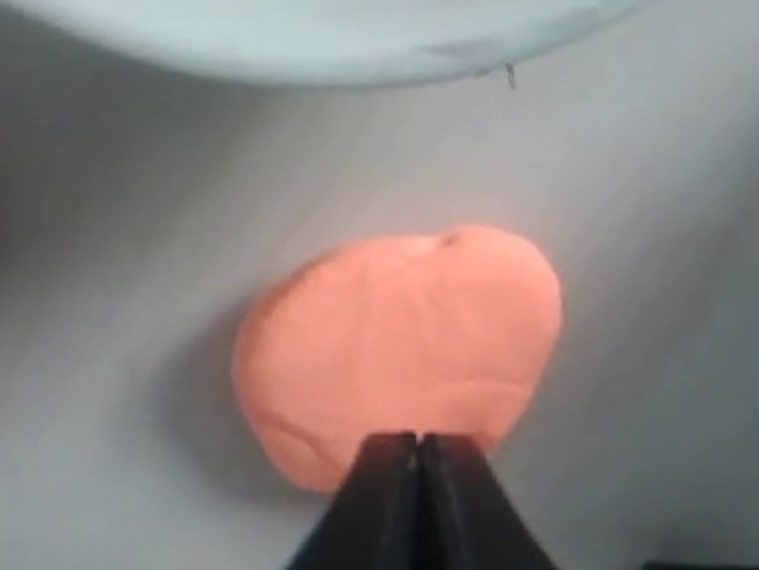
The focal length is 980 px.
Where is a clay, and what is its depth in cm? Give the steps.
Location: (411, 331)
Edges: (238, 393), (561, 312)
Span in pixels = √((561 - 238)² + (393 - 312)²) = 333 px
Actual span ≈ 5.1 cm
Depth = focal length × actual span / span in pixels = 980 × 5.1 / 333 = 15.0 cm
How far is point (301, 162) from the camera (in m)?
0.155
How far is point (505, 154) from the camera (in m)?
0.158
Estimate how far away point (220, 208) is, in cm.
15.5
